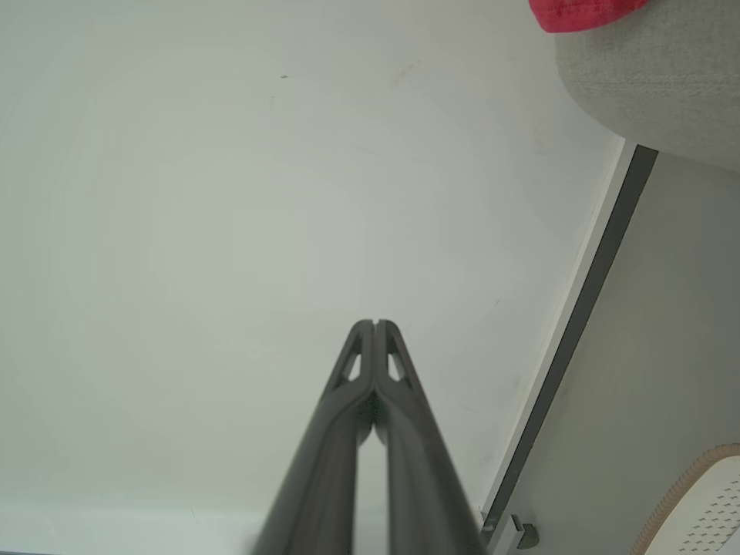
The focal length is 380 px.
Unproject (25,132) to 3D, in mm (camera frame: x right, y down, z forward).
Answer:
(-491, -208, 548)

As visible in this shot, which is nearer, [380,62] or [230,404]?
[380,62]

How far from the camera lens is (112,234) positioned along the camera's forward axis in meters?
0.623

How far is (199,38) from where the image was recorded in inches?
20.24

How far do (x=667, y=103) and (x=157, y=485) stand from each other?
116.2cm

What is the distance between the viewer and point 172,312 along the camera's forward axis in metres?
0.693

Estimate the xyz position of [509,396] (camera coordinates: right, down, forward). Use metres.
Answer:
(0.307, 0.263, 0.809)

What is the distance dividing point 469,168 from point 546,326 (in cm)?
35.6

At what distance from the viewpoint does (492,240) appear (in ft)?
2.128

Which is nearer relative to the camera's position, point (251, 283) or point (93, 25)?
point (93, 25)

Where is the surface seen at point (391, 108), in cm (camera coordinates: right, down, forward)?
(3.0, -24.1, 55.8)

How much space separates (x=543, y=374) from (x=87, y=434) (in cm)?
100.1

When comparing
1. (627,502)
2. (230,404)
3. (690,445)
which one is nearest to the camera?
(690,445)

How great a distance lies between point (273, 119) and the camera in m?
0.560

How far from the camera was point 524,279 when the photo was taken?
0.683 metres

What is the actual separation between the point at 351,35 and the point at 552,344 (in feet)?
2.084

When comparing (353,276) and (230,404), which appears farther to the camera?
(230,404)

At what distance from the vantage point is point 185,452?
2.818ft

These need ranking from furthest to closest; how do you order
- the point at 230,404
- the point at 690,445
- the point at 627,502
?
the point at 230,404 > the point at 627,502 > the point at 690,445

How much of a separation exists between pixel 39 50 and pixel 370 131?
0.448m

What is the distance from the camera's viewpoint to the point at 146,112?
0.550m

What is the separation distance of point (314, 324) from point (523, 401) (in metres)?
0.497

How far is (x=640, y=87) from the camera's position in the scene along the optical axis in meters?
0.239
